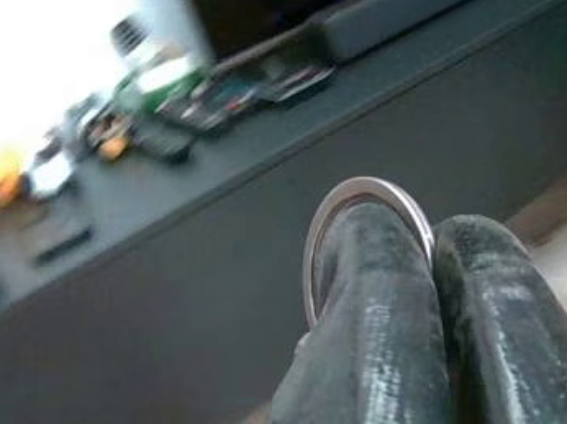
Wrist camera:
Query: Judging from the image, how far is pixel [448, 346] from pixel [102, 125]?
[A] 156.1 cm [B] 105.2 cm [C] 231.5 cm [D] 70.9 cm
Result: B
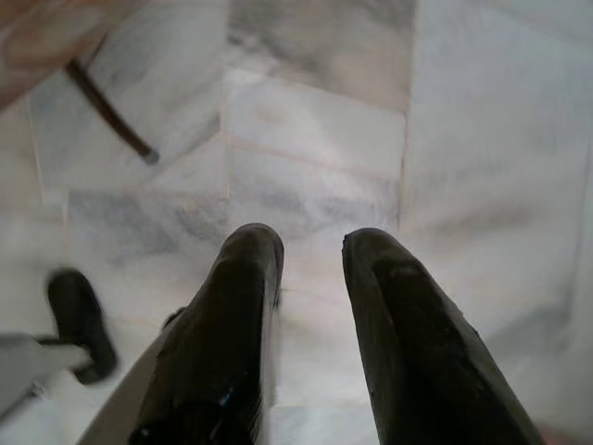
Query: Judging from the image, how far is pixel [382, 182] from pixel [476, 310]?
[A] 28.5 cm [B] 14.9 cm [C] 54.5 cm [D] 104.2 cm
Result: A
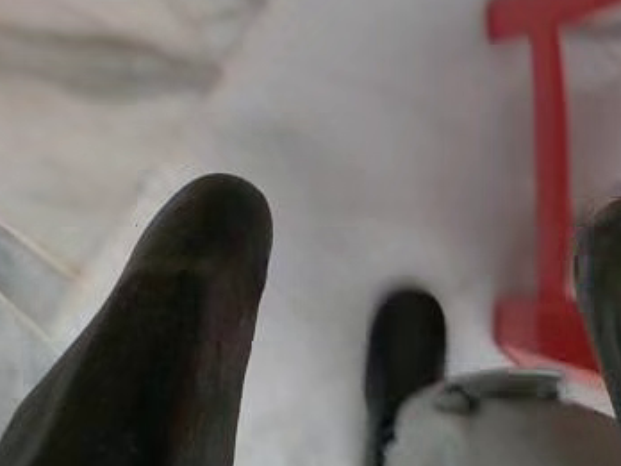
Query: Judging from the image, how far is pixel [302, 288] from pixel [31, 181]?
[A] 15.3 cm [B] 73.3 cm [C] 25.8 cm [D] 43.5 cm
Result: C
